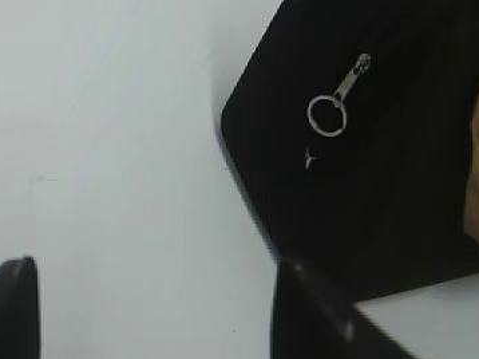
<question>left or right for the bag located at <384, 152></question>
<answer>right</answer>
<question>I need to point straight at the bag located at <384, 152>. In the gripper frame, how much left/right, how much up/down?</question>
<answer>right 11.4 cm; down 5.1 cm</answer>
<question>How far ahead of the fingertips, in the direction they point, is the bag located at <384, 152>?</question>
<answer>20.1 cm</answer>
